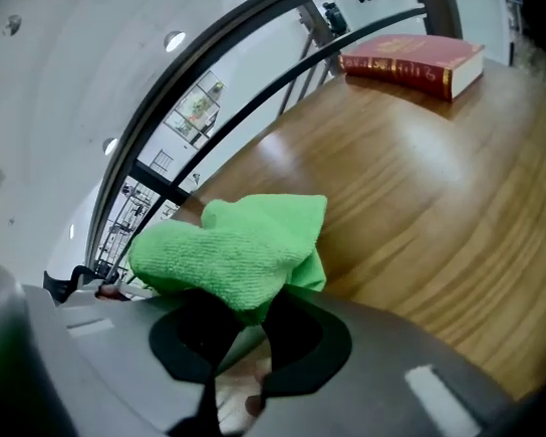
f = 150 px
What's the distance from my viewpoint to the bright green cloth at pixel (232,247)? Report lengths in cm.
It's roughly 7.2 cm from the lens.

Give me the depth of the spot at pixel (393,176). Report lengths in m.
0.136 m from the camera.

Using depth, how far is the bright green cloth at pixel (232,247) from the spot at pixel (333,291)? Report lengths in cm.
About 10.7 cm.

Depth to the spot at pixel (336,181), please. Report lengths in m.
About 0.175 m from the camera.

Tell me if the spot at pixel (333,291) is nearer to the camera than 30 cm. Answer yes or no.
Yes.

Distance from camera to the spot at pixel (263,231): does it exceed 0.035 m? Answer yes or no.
Yes.

